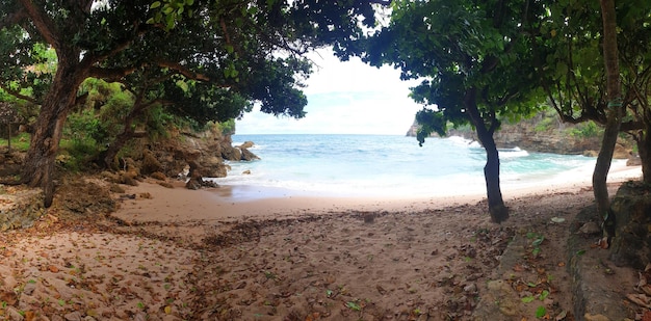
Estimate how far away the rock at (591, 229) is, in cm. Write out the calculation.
Edge pixels: (579, 229), (600, 227)
Actual span: about 25.0 cm
Apparent span = sqrt((600 - 579)^2 + (229 - 227)^2) = 21 px
Focal length: about 350 px
Depth = focal length * actual span / apparent span = 350 * 25.0 / 21 = 416.7 cm
